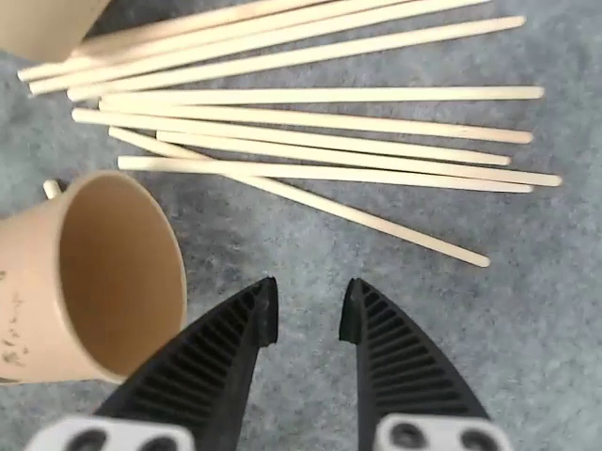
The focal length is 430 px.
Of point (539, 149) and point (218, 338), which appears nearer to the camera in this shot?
point (218, 338)

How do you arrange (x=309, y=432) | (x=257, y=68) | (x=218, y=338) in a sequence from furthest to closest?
(x=309, y=432) > (x=257, y=68) > (x=218, y=338)

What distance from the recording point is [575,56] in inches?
8.22

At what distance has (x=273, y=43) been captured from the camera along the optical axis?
7.01 inches

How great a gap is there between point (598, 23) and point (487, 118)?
7.2 centimetres

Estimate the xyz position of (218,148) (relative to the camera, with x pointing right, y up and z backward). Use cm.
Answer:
(-3.4, 3.3, -18.9)

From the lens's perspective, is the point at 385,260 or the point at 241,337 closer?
the point at 241,337

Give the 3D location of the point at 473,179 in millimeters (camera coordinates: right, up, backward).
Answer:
(90, 22, -216)

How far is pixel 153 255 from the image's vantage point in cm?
17.5

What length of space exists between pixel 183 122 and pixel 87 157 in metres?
0.04

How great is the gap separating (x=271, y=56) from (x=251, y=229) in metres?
0.08

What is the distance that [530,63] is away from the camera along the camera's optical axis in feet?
0.67

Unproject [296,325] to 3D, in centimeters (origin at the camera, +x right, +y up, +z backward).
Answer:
(0.1, -5.4, -22.7)

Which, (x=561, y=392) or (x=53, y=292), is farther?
(x=561, y=392)

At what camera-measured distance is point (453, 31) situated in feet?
0.63

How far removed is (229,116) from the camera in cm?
18.1

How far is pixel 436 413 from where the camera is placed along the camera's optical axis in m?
0.08

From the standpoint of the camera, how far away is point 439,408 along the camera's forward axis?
84mm

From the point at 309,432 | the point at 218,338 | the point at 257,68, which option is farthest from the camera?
the point at 309,432

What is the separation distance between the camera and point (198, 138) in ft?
0.59

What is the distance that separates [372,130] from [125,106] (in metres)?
0.11

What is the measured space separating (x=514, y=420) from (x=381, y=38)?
250 mm

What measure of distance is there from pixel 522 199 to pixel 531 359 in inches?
4.18
